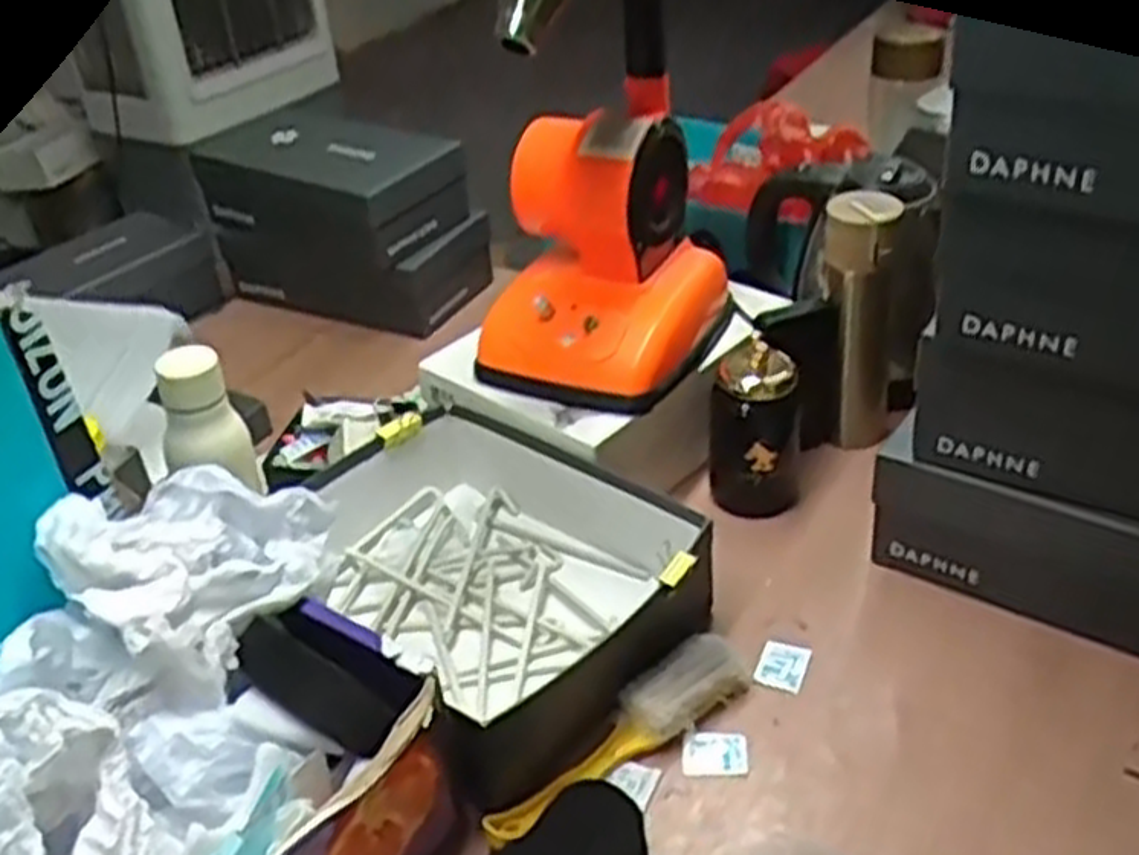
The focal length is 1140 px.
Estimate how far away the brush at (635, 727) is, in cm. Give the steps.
Edge pixels: (482, 826), (735, 652)
Physical size parallel to the image plane ≈ 21.7 cm
Apparent size = √((735 − 482)² + (826 − 652)²) = 307 px
Distance = focal length × physical size / apparent size = 1140 × 21.7 / 307 = 80.6 cm
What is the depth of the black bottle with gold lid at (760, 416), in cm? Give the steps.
Edge pixels: (755, 336), (754, 518)
Physical size parallel to the image plane ≈ 15.8 cm
Apparent size = √((755 − 754)² + (518 − 336)²) = 182 px
Distance = focal length × physical size / apparent size = 1140 × 15.8 / 182 = 99.0 cm
